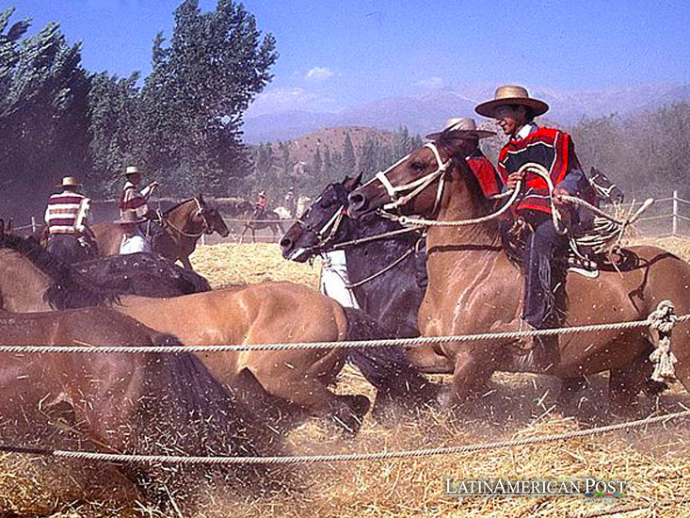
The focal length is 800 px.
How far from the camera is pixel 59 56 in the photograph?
28607 millimetres

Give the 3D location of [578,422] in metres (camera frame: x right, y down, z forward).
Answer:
(1.63, 1.14, 5.66)

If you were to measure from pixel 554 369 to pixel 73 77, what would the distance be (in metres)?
27.9

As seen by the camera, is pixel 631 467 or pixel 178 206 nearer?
pixel 631 467

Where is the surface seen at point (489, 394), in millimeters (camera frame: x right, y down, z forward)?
(1037, 969, 5778)

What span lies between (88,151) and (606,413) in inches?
1062

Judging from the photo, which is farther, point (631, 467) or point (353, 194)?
point (353, 194)

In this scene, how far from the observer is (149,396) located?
3.90m

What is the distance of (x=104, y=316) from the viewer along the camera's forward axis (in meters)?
4.18

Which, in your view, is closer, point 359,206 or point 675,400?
point 359,206

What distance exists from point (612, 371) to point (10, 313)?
13.5 feet

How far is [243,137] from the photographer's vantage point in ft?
105

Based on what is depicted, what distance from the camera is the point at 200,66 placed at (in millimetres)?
30742

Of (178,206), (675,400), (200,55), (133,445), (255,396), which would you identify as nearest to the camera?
(133,445)

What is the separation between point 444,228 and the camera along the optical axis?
5549 millimetres

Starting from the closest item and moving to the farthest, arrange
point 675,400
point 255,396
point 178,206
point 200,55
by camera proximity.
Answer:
point 255,396 → point 675,400 → point 178,206 → point 200,55

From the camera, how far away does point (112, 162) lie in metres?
30.2

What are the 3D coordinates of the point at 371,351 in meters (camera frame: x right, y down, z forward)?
(0.18, 0.63, 5.47)

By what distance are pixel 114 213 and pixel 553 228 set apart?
2364cm

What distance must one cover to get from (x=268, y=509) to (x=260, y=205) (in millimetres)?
23681

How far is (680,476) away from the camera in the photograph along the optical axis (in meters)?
4.08

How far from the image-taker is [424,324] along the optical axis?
18.3 feet

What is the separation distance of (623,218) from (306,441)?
8.66 ft
